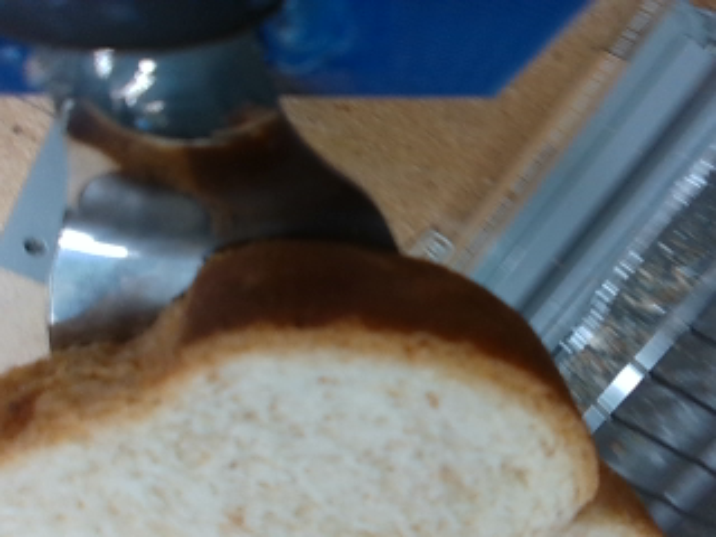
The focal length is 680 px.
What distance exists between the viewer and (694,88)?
0.235 m

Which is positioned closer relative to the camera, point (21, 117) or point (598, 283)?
point (598, 283)

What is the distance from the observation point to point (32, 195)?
0.974 ft

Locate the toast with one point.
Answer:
(291,415)

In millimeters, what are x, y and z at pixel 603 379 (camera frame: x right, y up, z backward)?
(99, -48, -290)

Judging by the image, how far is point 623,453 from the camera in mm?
309

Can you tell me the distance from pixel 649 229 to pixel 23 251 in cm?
26.3

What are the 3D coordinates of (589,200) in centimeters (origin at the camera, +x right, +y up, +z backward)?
(8.0, 2.4, -25.0)

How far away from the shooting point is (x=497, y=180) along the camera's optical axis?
1.049 feet

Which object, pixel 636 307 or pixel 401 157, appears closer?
pixel 636 307

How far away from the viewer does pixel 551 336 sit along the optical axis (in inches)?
10.12

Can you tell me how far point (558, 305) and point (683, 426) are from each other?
101 millimetres

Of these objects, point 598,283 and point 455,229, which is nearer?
point 598,283

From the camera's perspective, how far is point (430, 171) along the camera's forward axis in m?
0.315

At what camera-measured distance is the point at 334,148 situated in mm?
307

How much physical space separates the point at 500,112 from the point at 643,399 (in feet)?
0.459

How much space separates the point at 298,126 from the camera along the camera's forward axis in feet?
0.990
